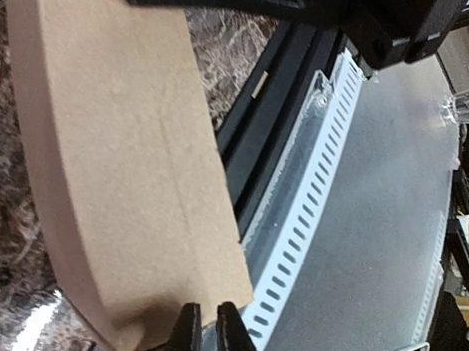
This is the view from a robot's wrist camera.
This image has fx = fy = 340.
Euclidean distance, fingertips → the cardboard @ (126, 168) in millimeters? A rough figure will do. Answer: 51
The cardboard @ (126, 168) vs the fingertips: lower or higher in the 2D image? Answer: higher
